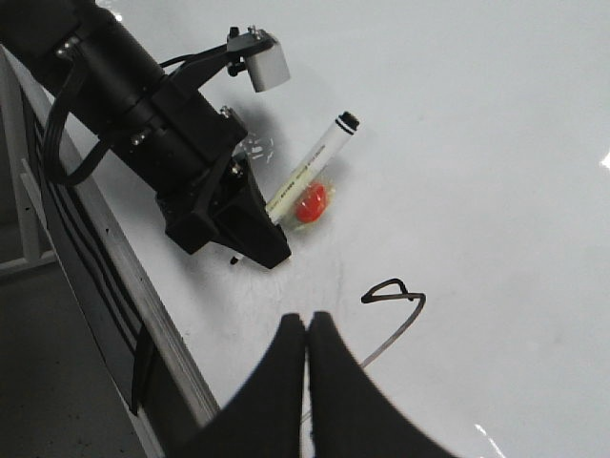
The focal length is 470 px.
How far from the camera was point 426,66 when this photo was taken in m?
0.333

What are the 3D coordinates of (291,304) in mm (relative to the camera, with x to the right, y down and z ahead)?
(-13, 61, 330)

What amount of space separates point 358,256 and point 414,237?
0.039m

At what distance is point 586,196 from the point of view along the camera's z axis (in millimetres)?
275

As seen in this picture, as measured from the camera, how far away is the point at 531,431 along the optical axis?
25.7cm

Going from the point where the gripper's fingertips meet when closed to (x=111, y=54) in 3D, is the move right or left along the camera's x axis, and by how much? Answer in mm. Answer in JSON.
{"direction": "left", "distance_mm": 108}

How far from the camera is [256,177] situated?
0.364 m

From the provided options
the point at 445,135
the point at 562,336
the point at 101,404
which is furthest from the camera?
the point at 101,404

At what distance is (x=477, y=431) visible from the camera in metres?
0.267

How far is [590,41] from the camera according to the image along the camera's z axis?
295 mm

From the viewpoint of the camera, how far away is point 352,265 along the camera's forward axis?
1.049 ft

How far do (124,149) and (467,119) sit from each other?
0.220 m

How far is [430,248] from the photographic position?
302 millimetres

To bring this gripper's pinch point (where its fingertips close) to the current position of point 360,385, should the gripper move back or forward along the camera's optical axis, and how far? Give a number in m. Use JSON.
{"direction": "back", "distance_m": 0.040}

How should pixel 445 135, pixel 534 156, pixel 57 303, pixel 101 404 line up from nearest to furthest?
pixel 534 156 < pixel 445 135 < pixel 101 404 < pixel 57 303

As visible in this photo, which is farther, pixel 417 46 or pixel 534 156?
pixel 417 46

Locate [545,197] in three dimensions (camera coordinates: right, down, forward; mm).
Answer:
(142, -13, 283)

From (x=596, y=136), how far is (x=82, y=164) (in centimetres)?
30.7

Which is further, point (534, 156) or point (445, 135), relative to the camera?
point (445, 135)

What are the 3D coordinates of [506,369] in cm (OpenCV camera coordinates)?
(11.3, 8.6, 26.9)

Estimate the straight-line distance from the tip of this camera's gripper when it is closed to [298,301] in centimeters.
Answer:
21.3

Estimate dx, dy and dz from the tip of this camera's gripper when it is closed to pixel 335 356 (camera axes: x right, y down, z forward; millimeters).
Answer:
(4, -6, -30)

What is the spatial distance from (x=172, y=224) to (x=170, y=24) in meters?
0.264

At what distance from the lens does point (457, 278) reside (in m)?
0.291

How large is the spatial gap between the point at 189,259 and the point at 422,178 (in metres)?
0.190

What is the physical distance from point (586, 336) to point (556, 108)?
5.41 inches

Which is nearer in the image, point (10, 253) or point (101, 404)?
point (101, 404)
